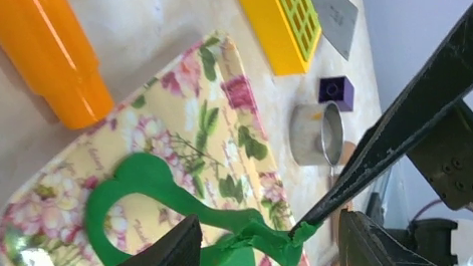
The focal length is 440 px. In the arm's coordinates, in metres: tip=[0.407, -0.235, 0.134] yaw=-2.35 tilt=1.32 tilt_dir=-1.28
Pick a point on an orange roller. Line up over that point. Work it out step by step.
Orange roller: pixel (14, 15)
Going straight down, the gripper lands at: (61, 223)
Offset right in the image: about -0.046 m
Offset up in the image: about 0.077 m
Image right, in the arm's axes = (cos(yaw), sin(yaw)) = (cos(-2.35), sin(-2.35)) = (-0.703, -0.711)
Image up, in the arm's axes = (-sin(yaw), cos(yaw)) = (0.711, -0.703)
Move = offset right * image right + offset up * image up = -0.046 * (-0.703, -0.711) + 0.077 * (0.711, -0.703) = (0.087, -0.021) m
Target = tip + move = (0.407, -0.235) + (0.087, -0.021) = (0.494, -0.256) m
Distance to move = sqrt(0.087^2 + (-0.021)^2) = 0.089 m
Lined up before moving (within 0.02 m)? 0.089 >= 0.02, so no
